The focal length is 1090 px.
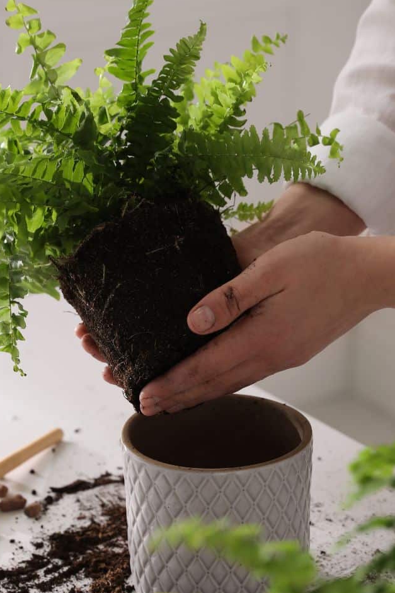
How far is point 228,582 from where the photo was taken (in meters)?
0.86

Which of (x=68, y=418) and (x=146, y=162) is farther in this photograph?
(x=68, y=418)

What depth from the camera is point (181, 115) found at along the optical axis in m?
0.96

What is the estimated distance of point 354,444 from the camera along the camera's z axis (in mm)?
1198

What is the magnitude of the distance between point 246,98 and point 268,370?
0.24 m

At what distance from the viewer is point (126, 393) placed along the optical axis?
3.19 feet

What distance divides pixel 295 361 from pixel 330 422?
80.3 inches

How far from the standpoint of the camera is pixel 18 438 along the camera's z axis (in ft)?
4.00

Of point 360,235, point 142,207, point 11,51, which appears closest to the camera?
point 142,207

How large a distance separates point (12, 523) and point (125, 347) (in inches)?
9.7

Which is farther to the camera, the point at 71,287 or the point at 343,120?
the point at 343,120

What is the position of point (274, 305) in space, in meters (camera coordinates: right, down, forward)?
(0.07, 0.01, 0.94)

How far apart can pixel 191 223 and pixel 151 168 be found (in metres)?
0.06

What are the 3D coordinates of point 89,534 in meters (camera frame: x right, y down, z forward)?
(-0.10, 0.23, 1.03)

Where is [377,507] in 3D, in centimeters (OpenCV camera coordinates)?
(18, 21, 106)

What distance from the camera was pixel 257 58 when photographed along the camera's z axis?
95 centimetres

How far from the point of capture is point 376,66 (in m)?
1.27

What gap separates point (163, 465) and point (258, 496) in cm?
8

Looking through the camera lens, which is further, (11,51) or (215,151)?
(11,51)

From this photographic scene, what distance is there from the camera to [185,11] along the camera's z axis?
8.48 feet

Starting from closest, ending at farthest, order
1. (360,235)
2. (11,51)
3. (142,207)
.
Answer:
1. (142,207)
2. (360,235)
3. (11,51)

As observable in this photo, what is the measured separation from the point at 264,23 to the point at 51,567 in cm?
202

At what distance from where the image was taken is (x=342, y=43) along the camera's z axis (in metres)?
2.86
